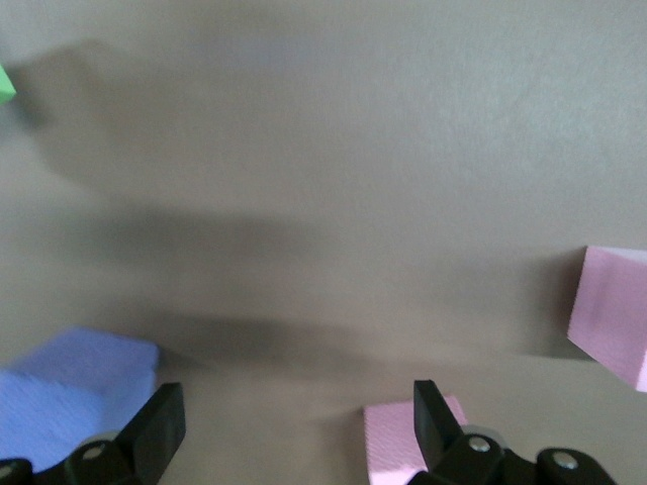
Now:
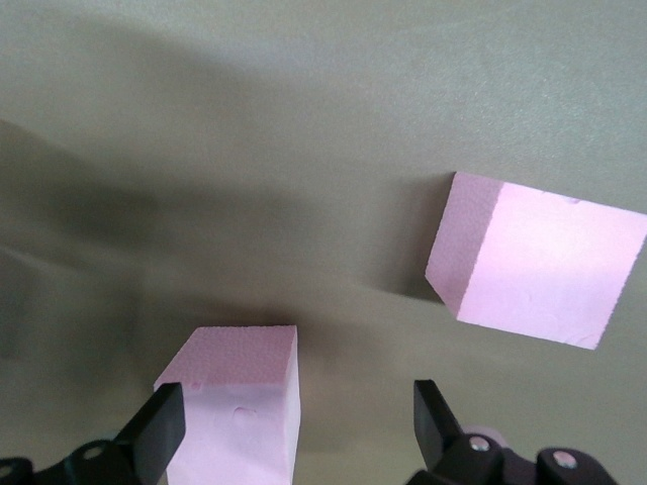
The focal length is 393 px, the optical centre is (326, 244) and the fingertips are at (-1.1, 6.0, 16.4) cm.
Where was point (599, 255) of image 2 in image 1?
out of view
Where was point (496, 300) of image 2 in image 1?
out of view
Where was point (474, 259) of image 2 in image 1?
[640, 328]
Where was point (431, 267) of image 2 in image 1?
[576, 331]
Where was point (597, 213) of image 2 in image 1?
out of view
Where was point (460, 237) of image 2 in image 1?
[610, 306]
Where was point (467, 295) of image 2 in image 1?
[645, 368]
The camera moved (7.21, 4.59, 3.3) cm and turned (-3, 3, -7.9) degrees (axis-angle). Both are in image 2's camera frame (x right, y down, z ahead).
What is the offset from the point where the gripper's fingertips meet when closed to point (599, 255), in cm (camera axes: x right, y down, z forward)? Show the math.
Match in image 1: out of view, so can't triangulate
Estimated depth ≈ 14.8 cm
Right of the camera ≈ 10.5 cm
Down from the camera ≈ 0.4 cm
From the fingertips = (right, down, depth) − fingertips = (10.5, 0.4, 14.8) − (-1.1, 6.0, 16.4) = (11.6, -5.6, -1.6) cm
If I closed now, would that point be between the fingertips? no
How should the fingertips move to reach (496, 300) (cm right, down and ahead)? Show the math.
Match in image 1: out of view, so can't triangulate
Estimated depth ≈ 15.6 cm
Right of the camera = (x − centre x) × depth / focal length = (496 − 326) × 15.6 / 393 = 6.7 cm
Down from the camera = (y − centre y) × depth / focal length = (300 − 244) × 15.6 / 393 = 2.2 cm
From the fingertips = (right, down, depth) − fingertips = (6.7, 2.2, 15.6) − (-1.1, 6.0, 16.4) = (7.8, -3.8, -0.8) cm
If I closed now, would that point be between the fingertips? no
